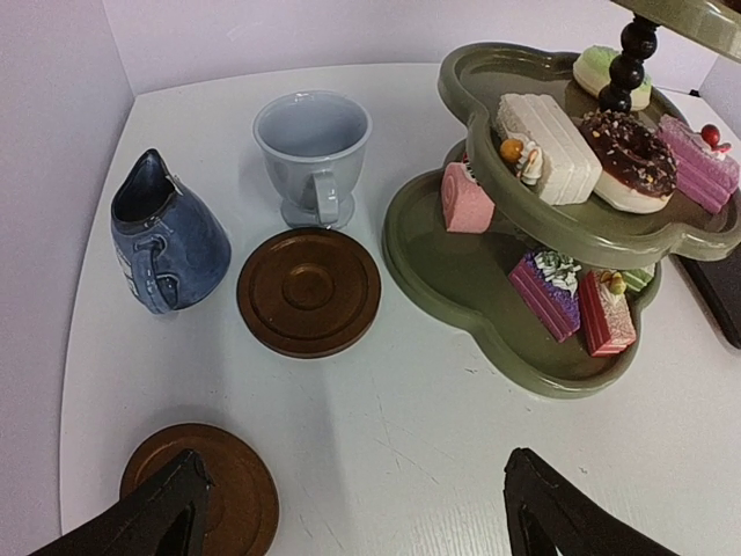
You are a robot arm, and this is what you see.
1. Which side edge of the image is the pink roll cake seen at (696,162) not close to, right or left?
left
2. In the picture, is moving to the dark-blue cup seen at (174,249) from the centre a move away from or towards the left edge?
towards
3. To list the pink roll cake seen at (696,162) after the dark-blue cup seen at (174,249) when naming things across the image from one edge to the other, which edge, right or left, do you begin at?
left
